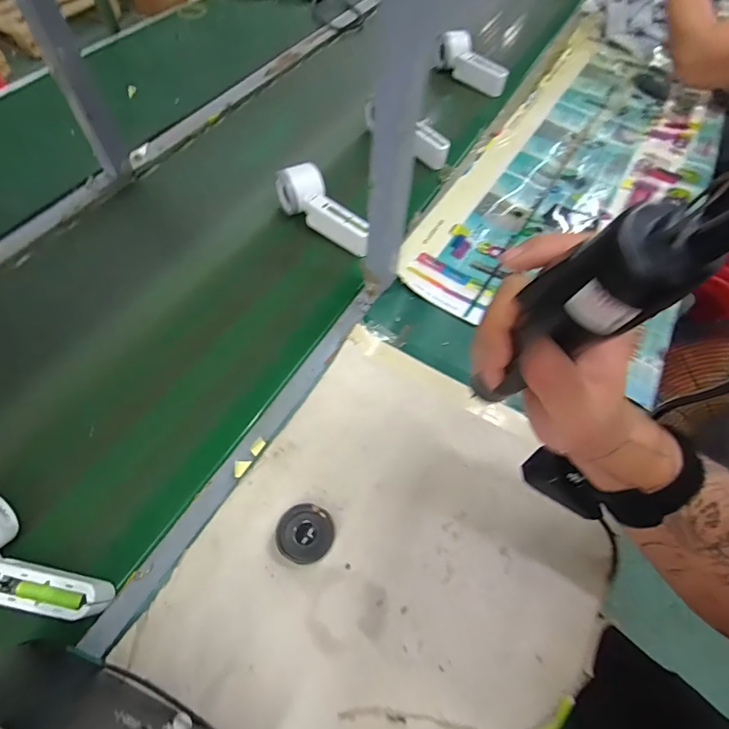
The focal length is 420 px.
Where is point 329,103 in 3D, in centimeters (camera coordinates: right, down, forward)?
(-6.2, -46.9, 75.1)

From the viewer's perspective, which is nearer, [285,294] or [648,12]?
[285,294]

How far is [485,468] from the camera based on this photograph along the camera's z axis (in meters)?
0.418

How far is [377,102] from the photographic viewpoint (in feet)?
1.158

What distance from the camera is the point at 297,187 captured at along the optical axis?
1.882 feet

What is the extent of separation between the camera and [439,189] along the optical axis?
661mm

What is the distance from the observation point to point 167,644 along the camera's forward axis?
32.7cm

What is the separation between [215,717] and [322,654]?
0.086 m

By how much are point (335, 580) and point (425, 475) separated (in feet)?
0.413

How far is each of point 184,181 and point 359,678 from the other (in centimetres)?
74.8

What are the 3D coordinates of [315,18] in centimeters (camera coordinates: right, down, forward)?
(-11.8, -83.1, 100.4)

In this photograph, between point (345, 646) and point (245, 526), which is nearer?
point (345, 646)

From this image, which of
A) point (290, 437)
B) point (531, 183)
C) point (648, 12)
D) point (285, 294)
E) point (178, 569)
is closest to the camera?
point (178, 569)

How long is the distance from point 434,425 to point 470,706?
0.759ft

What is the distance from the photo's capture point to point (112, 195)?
2.089ft

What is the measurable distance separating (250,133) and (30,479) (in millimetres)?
634

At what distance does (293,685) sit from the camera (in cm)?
32.6

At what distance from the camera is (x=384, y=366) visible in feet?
1.543

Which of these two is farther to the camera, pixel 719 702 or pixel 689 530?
pixel 719 702

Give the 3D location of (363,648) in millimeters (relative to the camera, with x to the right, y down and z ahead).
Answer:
(-1, 228, 336)

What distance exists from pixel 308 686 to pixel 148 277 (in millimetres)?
635

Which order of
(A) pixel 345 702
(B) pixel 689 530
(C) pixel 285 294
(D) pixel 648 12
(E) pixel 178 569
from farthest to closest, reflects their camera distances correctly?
(D) pixel 648 12, (C) pixel 285 294, (E) pixel 178 569, (A) pixel 345 702, (B) pixel 689 530

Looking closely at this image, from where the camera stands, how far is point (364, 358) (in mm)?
470
